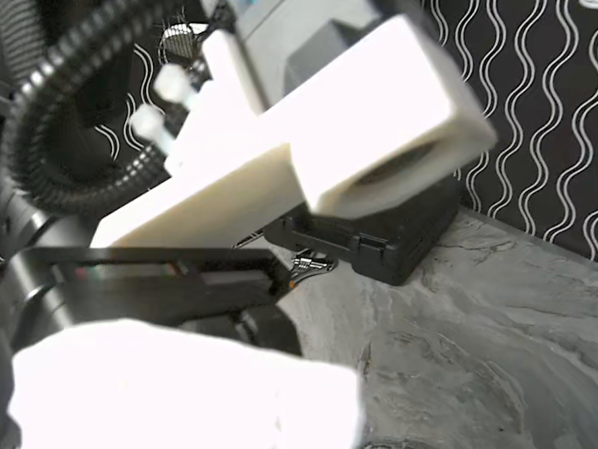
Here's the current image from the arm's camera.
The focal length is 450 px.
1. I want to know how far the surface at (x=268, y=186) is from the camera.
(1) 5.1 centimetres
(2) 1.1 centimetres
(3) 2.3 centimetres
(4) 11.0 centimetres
(4) 11.0 centimetres
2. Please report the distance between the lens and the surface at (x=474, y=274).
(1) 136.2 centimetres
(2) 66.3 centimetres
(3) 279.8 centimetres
(2) 66.3 centimetres
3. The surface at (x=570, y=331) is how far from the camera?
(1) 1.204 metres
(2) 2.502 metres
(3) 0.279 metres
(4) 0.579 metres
(4) 0.579 metres
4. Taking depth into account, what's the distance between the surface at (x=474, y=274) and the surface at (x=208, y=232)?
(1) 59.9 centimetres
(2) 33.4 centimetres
(1) 59.9 centimetres
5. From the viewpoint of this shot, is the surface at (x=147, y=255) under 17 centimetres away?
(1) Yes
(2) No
(1) Yes
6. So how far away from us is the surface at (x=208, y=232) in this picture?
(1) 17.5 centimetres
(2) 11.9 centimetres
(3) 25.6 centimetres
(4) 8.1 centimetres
(2) 11.9 centimetres
